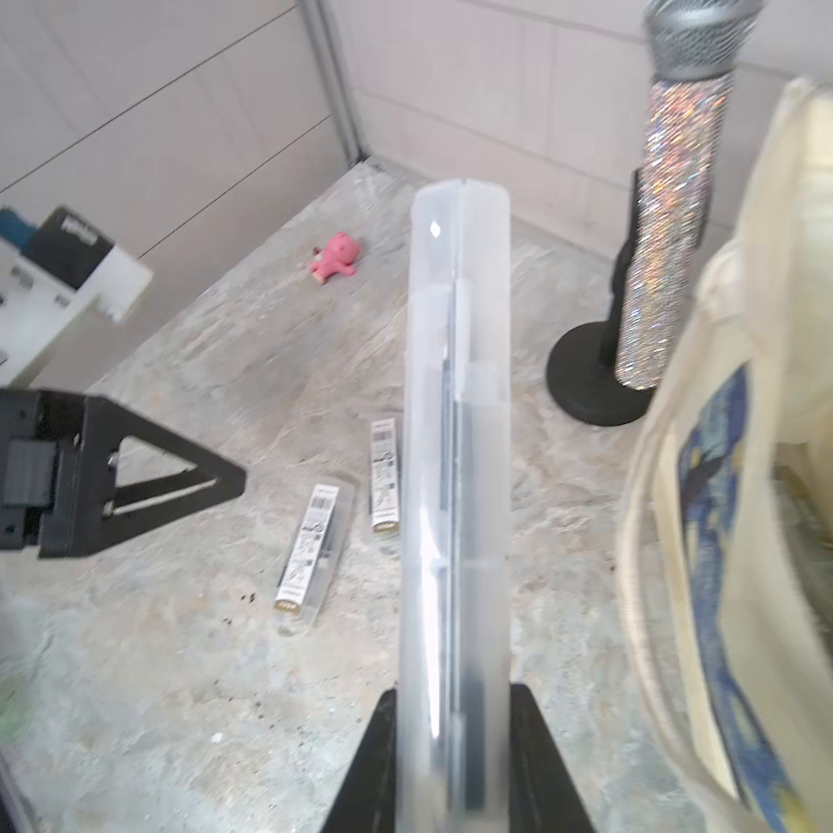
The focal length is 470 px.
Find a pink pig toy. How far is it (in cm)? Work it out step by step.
Position in the image: (332, 262)
Edge pixels: (315, 278), (358, 243)
Span in the image = √((358 - 315)² + (278 - 243)²) = 55 px
Real span ≈ 6.9 cm
Distance = focal length × real span / span in the image = 470 × 6.9 / 55 = 59.0 cm
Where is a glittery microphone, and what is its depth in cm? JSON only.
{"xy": [697, 30], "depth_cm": 21.1}
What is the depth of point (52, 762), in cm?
38.3
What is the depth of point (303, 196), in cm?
72.2
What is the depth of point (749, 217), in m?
0.177
